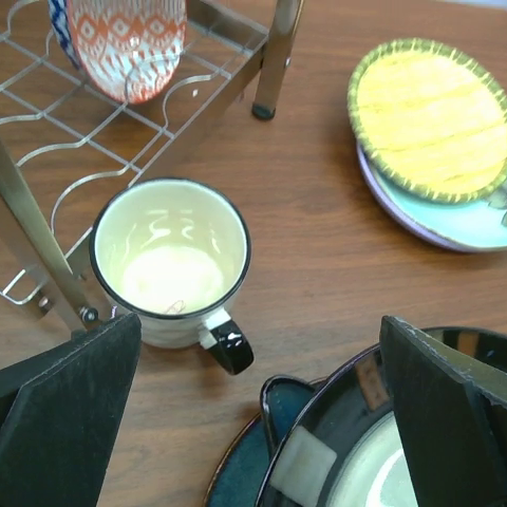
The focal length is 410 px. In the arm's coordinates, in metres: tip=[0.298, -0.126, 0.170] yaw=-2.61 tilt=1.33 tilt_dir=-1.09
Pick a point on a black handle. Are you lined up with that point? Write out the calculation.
Black handle: pixel (231, 351)
Going straight down, the gripper lands at: (223, 396)
Gap right in the picture ~ -0.002 m
Gap up in the picture ~ 0.013 m
Picture right, in the arm's axes = (cos(yaw), sin(yaw)) = (cos(-2.61), sin(-2.61)) = (-0.862, -0.507)
Picture up, in the arm's axes = (-sin(yaw), cos(yaw)) = (0.507, -0.862)
Move = gap right * picture right + gap up * picture up = -0.002 * (-0.862, -0.507) + 0.013 * (0.507, -0.862) = (0.008, -0.010) m
Goal = tip + move = (0.298, -0.126) + (0.008, -0.010) = (0.306, -0.136) m
Length of the move = sqrt(0.008**2 + (-0.010)**2) = 0.013 m
Lined up (within 0.02 m)? 0.013 < 0.02, so yes
